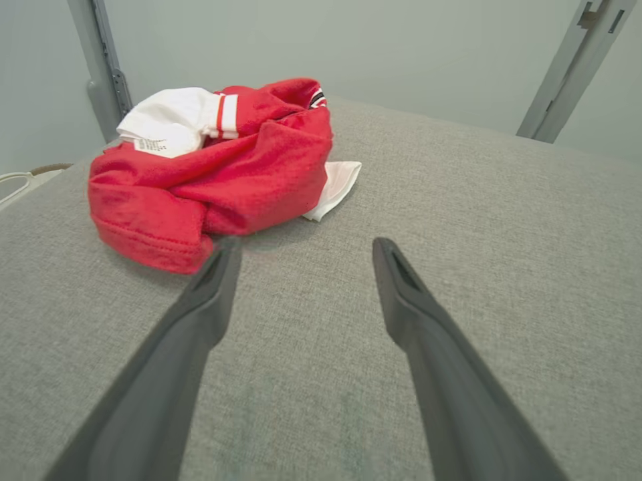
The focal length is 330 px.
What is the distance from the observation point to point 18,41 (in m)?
0.50

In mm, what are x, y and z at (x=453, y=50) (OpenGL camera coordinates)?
(243, 349, -597)

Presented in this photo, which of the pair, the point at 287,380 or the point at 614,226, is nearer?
the point at 287,380

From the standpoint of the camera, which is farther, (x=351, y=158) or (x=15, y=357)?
(x=351, y=158)

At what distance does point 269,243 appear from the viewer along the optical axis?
0.21 metres

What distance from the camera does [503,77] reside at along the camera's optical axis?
60.7 centimetres

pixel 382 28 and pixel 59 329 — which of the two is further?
pixel 382 28

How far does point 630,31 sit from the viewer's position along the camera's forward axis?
1.704 feet

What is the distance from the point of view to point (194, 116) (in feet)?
0.77

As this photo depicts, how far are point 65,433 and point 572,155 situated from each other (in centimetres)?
49.3

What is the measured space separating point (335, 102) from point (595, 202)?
289 mm

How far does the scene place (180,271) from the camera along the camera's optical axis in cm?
16.9

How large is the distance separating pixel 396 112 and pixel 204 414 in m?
0.39

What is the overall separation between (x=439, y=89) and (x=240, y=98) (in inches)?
21.33

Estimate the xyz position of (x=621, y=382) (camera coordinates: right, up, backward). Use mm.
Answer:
(155, -73, -173)

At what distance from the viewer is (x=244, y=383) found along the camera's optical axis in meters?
0.16

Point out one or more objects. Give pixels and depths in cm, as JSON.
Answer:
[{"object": "garment", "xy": [218, 174], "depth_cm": 21.1}]

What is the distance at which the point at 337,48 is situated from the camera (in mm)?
639
